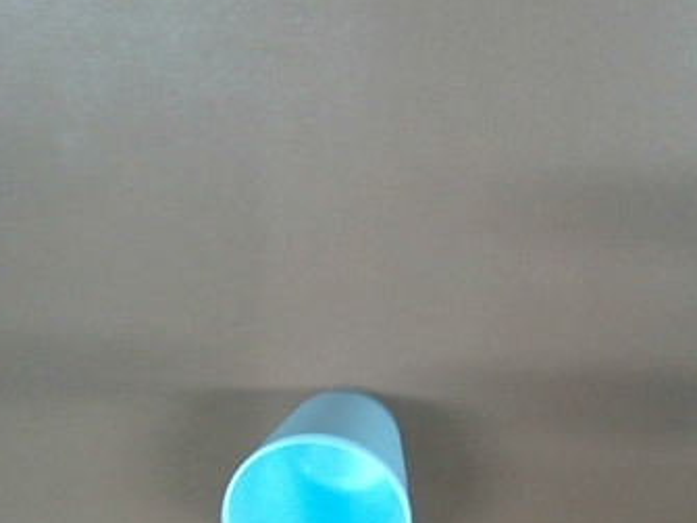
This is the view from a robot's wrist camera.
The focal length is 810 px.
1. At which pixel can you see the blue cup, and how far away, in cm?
(321, 503), 39.5 centimetres
